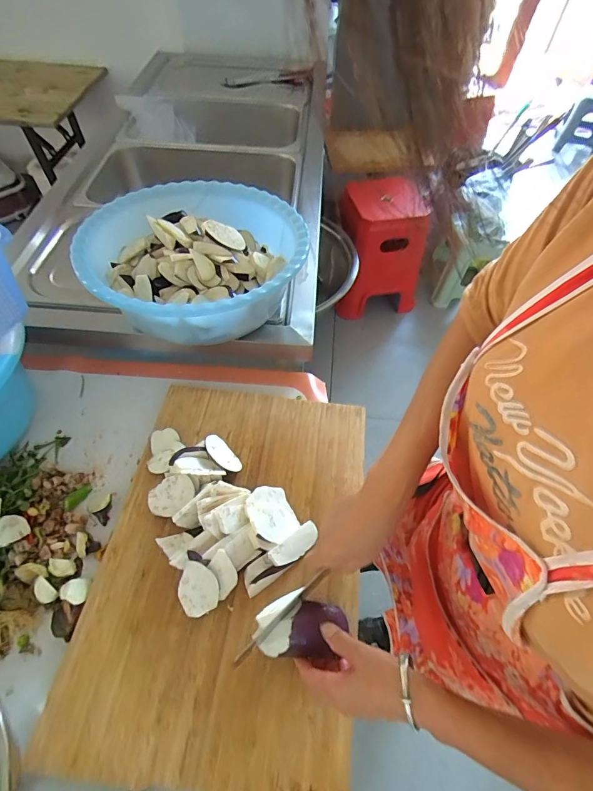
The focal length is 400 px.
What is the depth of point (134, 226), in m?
0.625
